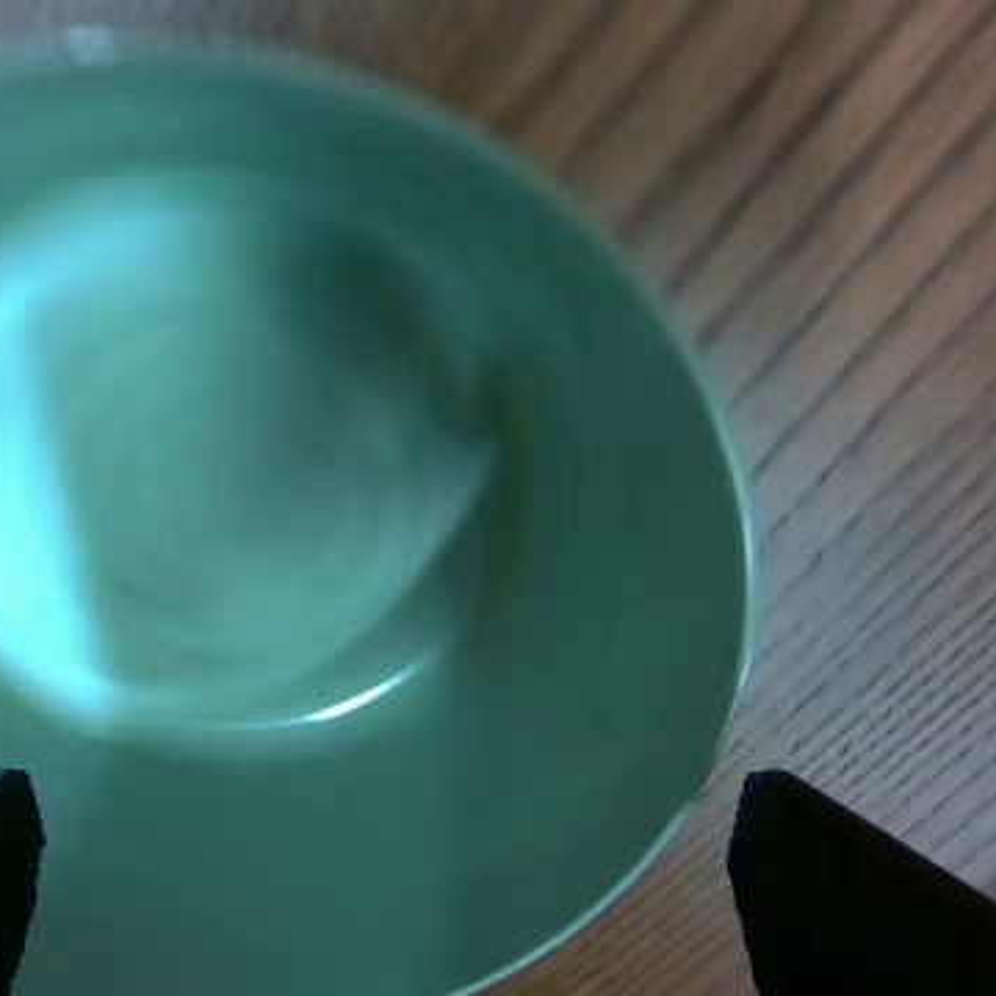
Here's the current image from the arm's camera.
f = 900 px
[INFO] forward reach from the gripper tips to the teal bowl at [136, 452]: 5.0 cm
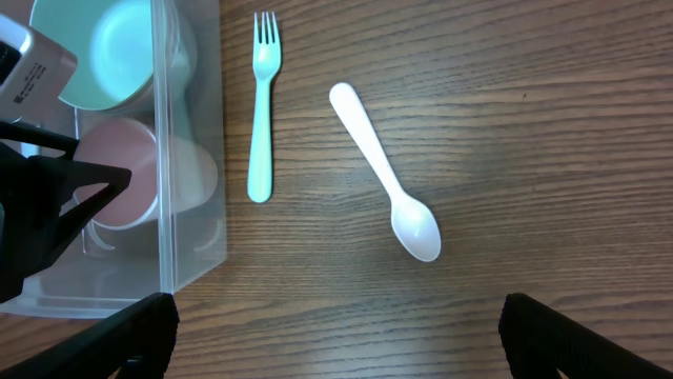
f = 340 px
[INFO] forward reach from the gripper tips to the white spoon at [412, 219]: 16.2 cm
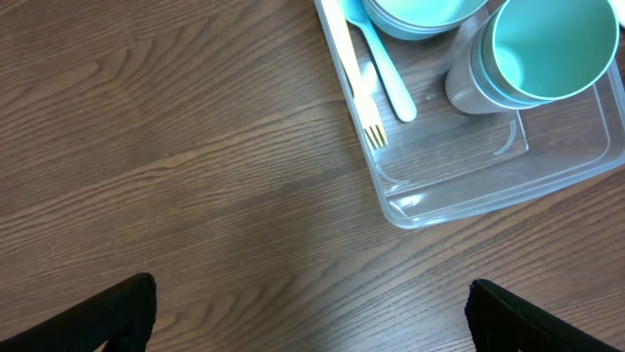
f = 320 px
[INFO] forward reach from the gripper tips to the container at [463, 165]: 22.4 cm
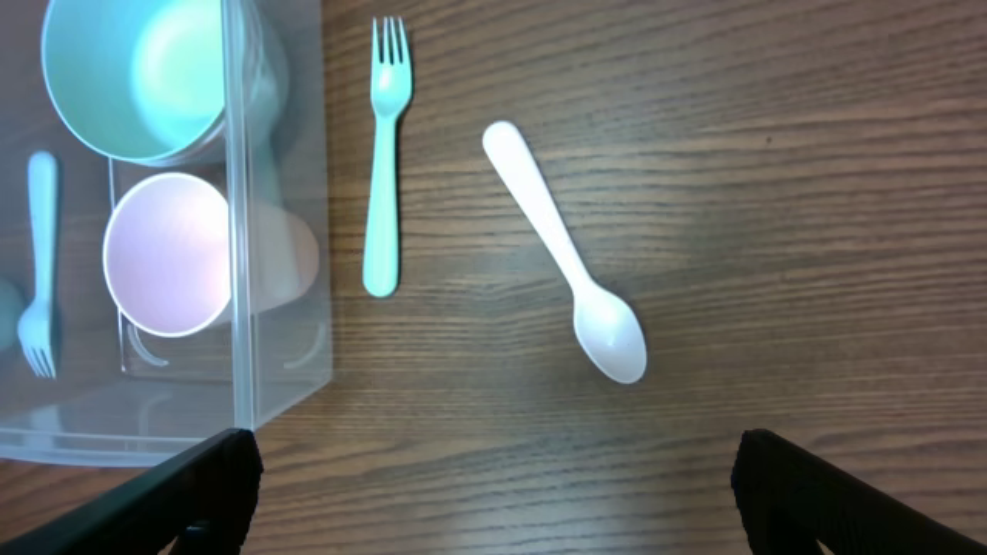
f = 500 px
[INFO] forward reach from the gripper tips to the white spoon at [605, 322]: 16.2 cm
